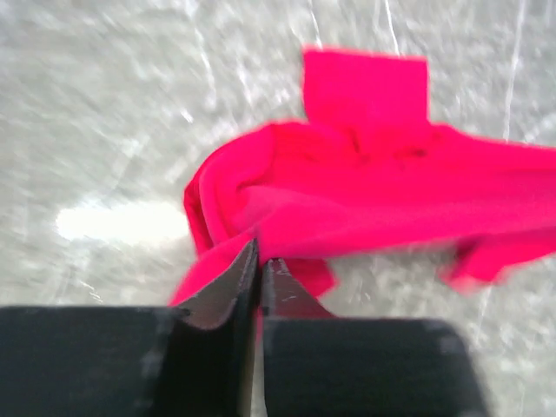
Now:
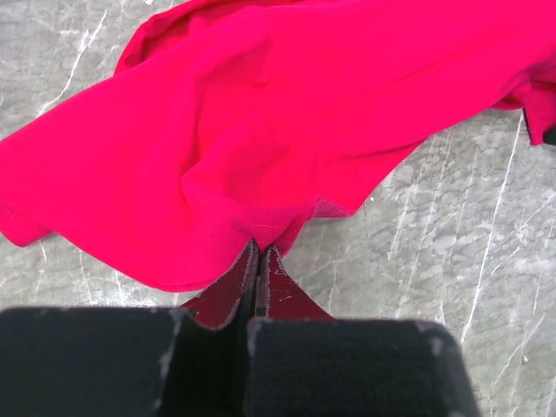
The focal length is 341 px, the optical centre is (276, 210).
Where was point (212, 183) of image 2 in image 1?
hidden
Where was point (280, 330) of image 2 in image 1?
on the gripper
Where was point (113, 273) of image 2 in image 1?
hidden
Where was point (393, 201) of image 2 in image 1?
[387, 298]
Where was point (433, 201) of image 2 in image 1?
[424, 300]
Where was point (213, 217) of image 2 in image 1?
hidden
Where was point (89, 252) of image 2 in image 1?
hidden
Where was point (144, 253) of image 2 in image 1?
hidden
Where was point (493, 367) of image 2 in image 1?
out of view
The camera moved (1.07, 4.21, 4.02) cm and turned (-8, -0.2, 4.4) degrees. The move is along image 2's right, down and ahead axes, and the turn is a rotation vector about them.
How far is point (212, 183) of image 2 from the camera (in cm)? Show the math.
Same point in image 1: hidden, so can't triangulate
Depth by eye ≈ 26.3 cm
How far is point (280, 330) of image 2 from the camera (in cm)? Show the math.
Same point in image 1: it moves with the camera, so can't triangulate
Depth by eye ≈ 3.3 cm
